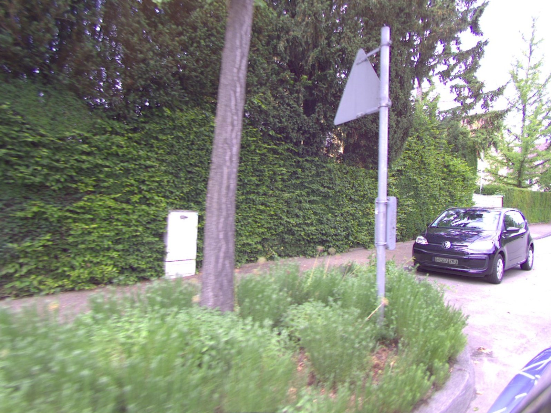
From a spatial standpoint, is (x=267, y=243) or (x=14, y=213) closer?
(x=14, y=213)

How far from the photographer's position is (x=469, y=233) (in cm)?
710

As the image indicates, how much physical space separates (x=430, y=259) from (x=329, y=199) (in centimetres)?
263

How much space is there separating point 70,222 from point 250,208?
339 cm

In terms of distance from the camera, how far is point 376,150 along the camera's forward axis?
9549mm

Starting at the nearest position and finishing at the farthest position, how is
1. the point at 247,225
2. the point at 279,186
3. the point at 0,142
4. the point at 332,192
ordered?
the point at 0,142 < the point at 247,225 < the point at 279,186 < the point at 332,192

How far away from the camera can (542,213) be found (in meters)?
26.8

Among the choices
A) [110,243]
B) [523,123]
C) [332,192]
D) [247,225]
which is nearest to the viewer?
[110,243]

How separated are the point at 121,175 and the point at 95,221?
2.54 feet

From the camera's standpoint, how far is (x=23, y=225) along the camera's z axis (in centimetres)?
430

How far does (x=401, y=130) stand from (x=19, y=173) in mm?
9184

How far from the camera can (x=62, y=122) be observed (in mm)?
4526

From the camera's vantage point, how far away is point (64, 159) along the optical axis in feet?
14.9

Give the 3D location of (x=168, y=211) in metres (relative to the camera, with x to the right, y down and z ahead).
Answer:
(-1.80, 0.08, 5.64)

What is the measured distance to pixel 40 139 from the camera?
4.35 meters

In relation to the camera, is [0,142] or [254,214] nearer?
[0,142]

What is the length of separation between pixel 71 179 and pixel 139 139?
46.7 inches

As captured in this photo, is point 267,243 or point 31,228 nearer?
point 31,228

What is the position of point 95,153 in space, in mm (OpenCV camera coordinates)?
(-2640, -748, 4849)

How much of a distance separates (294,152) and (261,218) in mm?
1784

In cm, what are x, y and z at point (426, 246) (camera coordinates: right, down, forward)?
(316, 80, 740)

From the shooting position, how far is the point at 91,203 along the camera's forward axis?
4.86m

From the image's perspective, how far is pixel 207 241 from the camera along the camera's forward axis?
643cm
